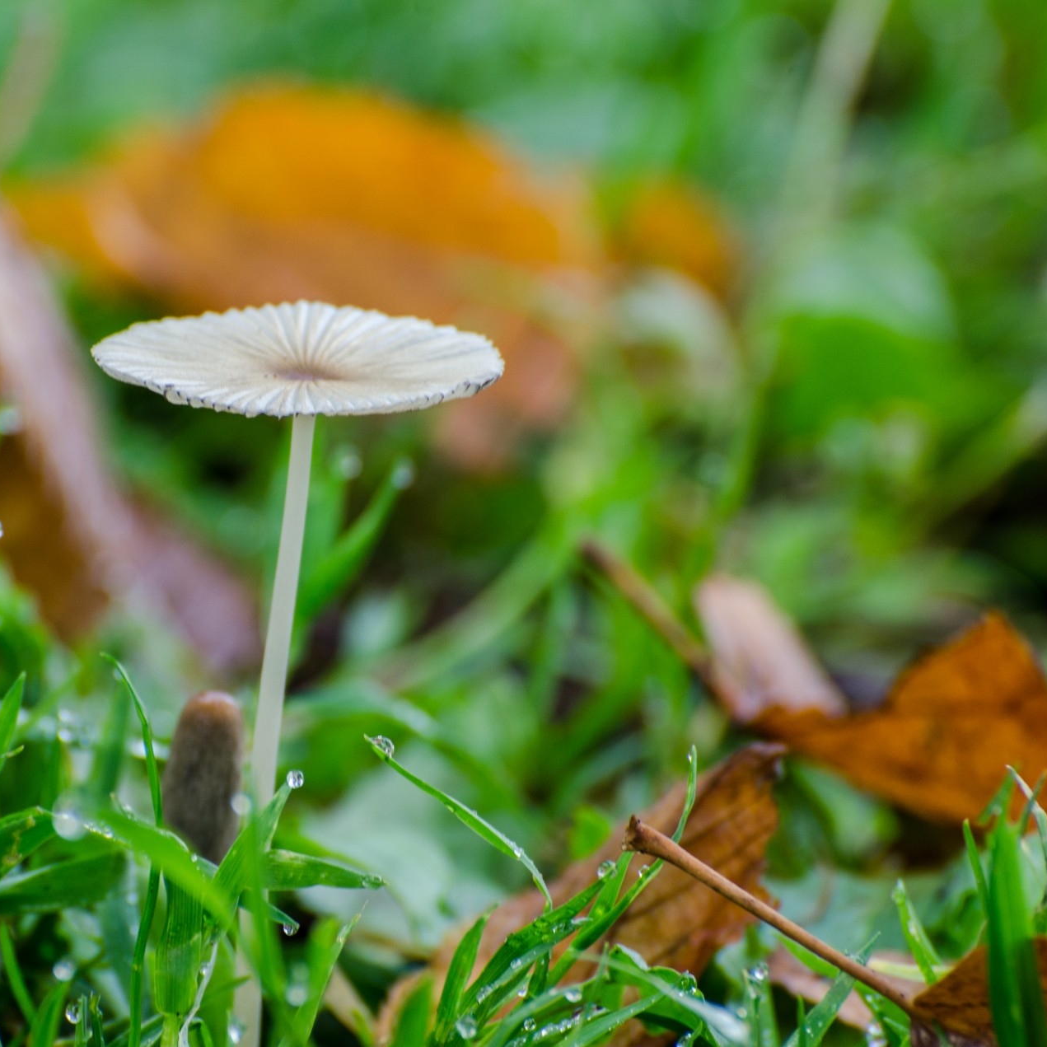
Q: For this image, determine the depth of the spot at pixel (x=1001, y=704). [centimeters] Round it. Leave out the unit.
A: 17
Q: I'd like to know how much farther the spot at pixel (x=853, y=754) is than the white mushroom seen at (x=297, y=388) from where the camera is. [centimeters] Round it. Leave out the unit.
A: 4
Q: How far are the thin twig seen at (x=758, y=907) and the thin white mushroom stem seen at (x=283, y=611) from each other, in centimeters? Round it. Leave out the unit.
A: 4
Q: What's the camera depth reading for the thin twig seen at (x=758, y=907), in centimeters? Round it. Leave out the unit.
A: 13
Q: How far is the thin white mushroom stem seen at (x=283, y=611) from where the picture was taken, in centimeters? Round it. Leave out the unit.
A: 14
Q: Please tell me the depth of the spot at pixel (x=227, y=787) as seen from the camera. [centimeters] Round it. Leave out the unit.
A: 14
Q: Guess how far the spot at pixel (x=796, y=853) is from the lens. [centimeters] Round it. Leave out the unit.
A: 17
